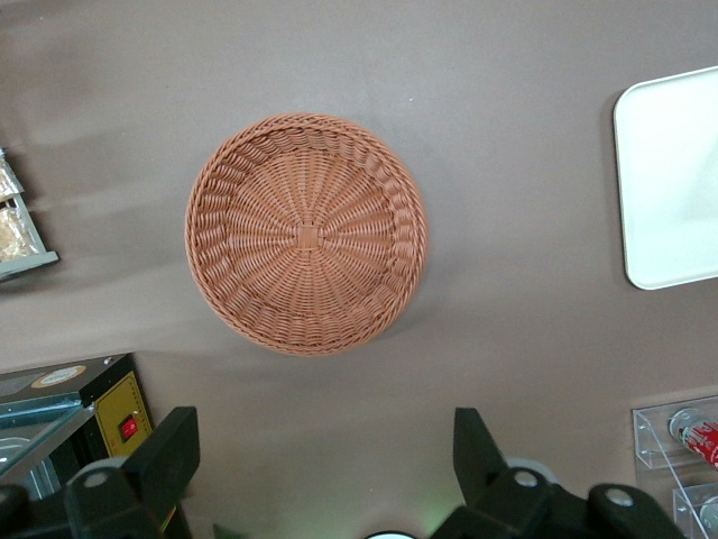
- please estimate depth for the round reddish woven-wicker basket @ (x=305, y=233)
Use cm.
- Roughly 56.2 cm.
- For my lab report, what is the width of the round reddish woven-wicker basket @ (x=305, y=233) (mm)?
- I'd put it at 289 mm.
